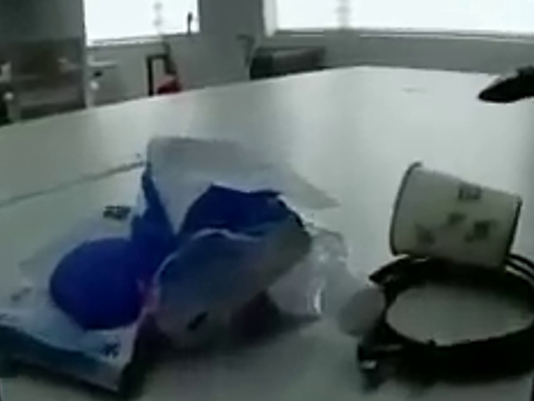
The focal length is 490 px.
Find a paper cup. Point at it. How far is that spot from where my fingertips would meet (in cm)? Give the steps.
Where the fingertips would meet: pixel (270, 342), depth ~ 12.4 cm
Paper cup: pixel (452, 218), depth ~ 30.8 cm
Ahead = object depth - fingertip depth = 30.8 - 12.4 = 18.4 cm
Right of the fingertips ~ 11.8 cm
Down from the fingertips ~ -0.8 cm
Distance = sqrt(ahead**2 + right**2 + down**2) = sqrt(18.4**2 + 11.8**2 + (-0.8)**2) = 21.9 cm
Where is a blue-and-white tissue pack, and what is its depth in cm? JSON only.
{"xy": [211, 248], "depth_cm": 24.5}
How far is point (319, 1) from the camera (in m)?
2.980
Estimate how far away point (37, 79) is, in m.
2.594
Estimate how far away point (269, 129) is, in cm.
88.2
